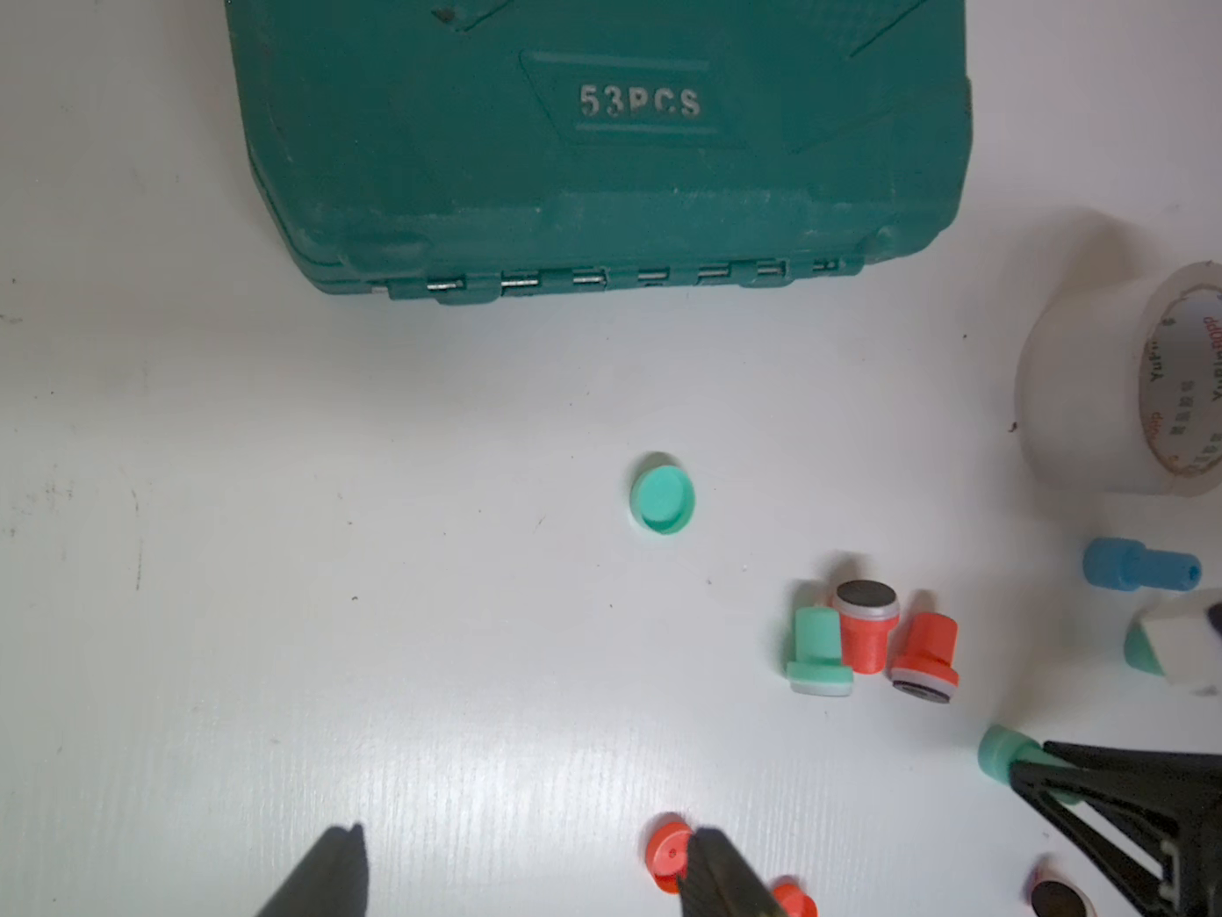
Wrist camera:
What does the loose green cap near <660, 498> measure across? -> approximately 29 millimeters
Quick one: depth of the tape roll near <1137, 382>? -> approximately 255 millimeters
